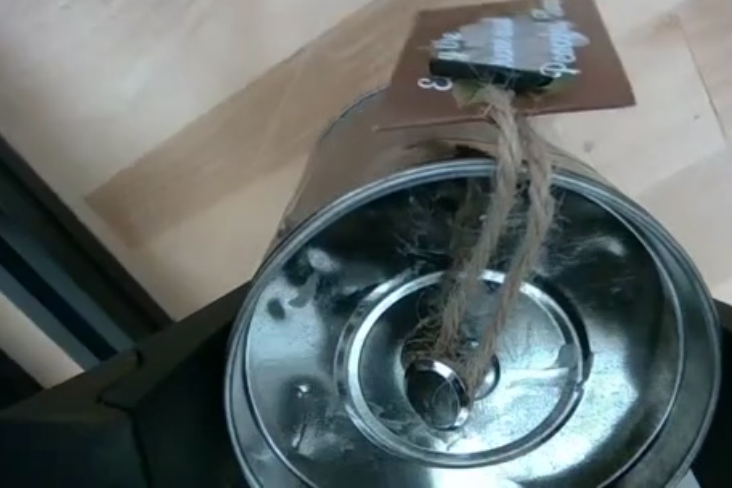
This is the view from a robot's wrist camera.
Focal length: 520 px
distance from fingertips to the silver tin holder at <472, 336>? 38mm
